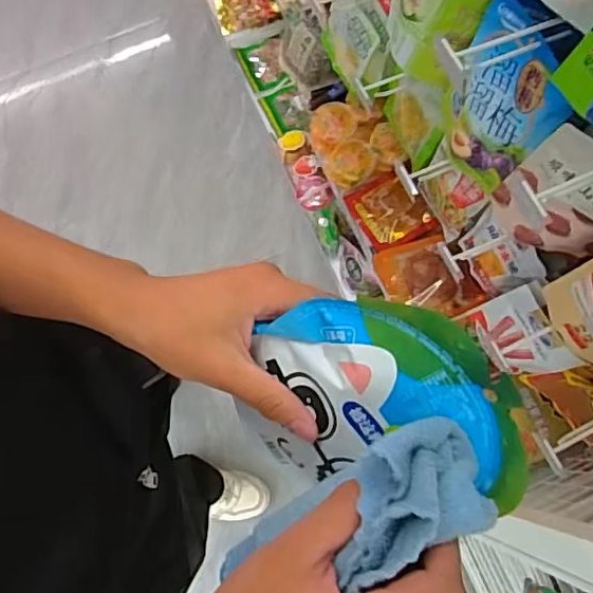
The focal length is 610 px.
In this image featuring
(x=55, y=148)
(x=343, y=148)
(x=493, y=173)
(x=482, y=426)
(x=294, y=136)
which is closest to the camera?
(x=482, y=426)

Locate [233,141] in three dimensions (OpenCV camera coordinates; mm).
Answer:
(-173, -425, 1642)

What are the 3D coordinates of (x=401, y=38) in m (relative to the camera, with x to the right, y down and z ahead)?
(0.157, -0.388, 0.900)

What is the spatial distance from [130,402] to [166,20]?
5.256 feet

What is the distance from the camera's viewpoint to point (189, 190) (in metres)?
1.659

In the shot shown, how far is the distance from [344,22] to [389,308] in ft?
2.923

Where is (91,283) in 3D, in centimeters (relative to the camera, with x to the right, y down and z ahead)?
(-11.9, -0.7, 35.0)

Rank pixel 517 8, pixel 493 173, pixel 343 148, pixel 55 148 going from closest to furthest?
pixel 517 8 → pixel 493 173 → pixel 343 148 → pixel 55 148

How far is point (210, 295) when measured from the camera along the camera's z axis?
34.0cm

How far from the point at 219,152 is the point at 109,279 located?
1.353 m

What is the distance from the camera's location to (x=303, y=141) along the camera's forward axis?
1.488 m

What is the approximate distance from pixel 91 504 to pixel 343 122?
0.986 meters

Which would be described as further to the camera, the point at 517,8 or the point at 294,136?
the point at 294,136

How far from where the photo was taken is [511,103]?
0.756 meters

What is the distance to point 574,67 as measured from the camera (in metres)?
0.561

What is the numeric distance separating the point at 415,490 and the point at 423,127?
0.963 meters

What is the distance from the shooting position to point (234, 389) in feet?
1.112

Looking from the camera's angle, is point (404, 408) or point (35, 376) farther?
point (35, 376)

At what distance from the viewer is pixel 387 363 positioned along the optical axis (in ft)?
1.016

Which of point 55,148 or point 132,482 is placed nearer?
point 132,482

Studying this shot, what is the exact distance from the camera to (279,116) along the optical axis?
5.095 ft

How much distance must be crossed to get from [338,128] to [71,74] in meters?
1.025

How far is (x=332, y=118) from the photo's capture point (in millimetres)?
1227
